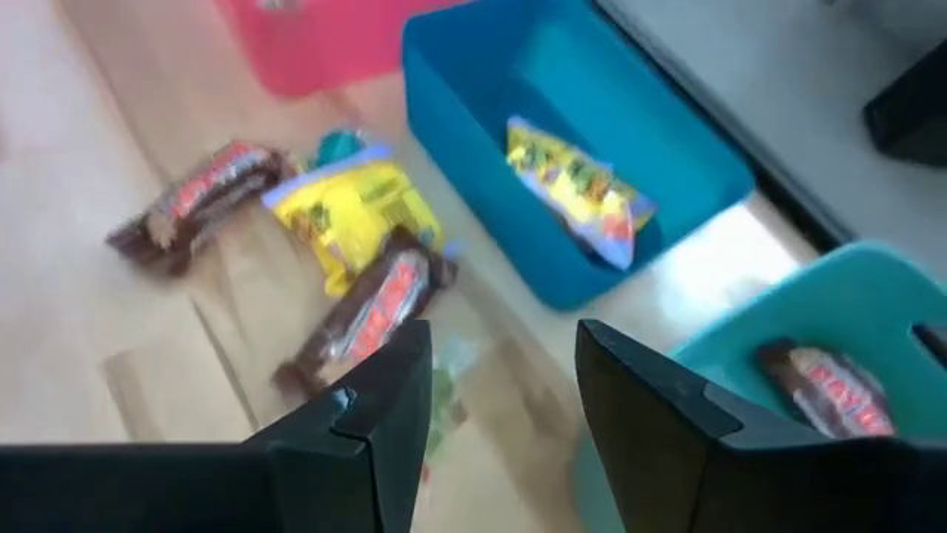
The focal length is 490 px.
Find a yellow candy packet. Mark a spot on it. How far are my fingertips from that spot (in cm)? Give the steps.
Where the fingertips would meet: at (518, 346), depth ≈ 10.9 cm
Yellow candy packet: at (341, 205), depth ≈ 26.2 cm
Forward = object depth - fingertip depth = 26.2 - 10.9 = 15.3 cm
Right of the fingertips ≈ -8.1 cm
Down from the fingertips ≈ -5.0 cm
Total distance = √(forward² + right² + down²) = √(15.3² + (-8.1)² + (-5.0)²) = 18.0 cm
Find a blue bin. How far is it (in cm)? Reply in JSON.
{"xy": [524, 58], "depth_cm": 34.4}
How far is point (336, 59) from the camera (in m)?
0.302
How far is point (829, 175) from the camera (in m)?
1.666
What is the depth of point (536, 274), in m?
0.259
